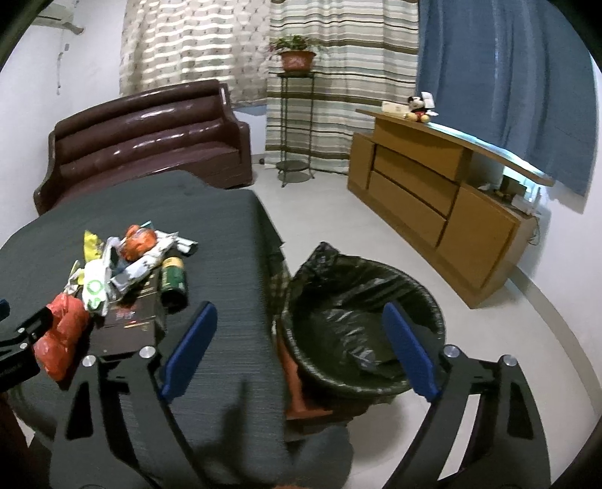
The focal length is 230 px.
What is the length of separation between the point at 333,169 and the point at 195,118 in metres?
1.390

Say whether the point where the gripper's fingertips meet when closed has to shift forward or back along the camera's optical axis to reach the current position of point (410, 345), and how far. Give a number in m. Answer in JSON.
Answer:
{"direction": "back", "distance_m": 0.051}

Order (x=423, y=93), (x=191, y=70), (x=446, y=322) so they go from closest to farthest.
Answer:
(x=446, y=322), (x=423, y=93), (x=191, y=70)

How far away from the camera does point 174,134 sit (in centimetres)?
162.5

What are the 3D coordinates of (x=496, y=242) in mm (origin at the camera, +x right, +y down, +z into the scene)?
(774, -7, 678)

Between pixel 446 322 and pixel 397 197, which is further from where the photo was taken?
pixel 397 197

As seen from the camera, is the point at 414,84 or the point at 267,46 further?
the point at 267,46

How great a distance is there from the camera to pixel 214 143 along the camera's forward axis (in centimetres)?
175.0

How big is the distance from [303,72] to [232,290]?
1797mm

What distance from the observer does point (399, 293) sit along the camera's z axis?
36.5cm

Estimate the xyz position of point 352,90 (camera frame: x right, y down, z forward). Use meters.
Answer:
(0.429, -1.285, 1.591)

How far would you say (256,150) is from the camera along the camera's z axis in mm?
2237

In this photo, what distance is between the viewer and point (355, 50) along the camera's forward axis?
4.457 ft

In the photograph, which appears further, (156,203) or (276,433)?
(156,203)

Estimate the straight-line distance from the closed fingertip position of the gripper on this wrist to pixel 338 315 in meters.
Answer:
0.282

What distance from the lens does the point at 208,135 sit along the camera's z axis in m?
1.773

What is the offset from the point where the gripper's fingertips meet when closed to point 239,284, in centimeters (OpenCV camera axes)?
(-5.8, 0.1, 8.0)

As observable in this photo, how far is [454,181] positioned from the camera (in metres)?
0.818

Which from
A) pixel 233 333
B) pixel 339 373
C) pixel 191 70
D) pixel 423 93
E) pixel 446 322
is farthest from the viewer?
pixel 191 70

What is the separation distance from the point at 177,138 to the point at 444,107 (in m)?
2.095

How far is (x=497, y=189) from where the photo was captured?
78.1cm

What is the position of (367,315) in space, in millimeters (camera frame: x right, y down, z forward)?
(118, 128, 392)

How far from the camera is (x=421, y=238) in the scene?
1125 mm

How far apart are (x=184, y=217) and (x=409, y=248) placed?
1215 mm

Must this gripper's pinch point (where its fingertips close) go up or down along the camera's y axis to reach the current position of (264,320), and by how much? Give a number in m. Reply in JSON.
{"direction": "down", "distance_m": 0.026}

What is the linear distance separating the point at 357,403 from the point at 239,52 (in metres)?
2.504

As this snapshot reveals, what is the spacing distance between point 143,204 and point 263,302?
0.318 m
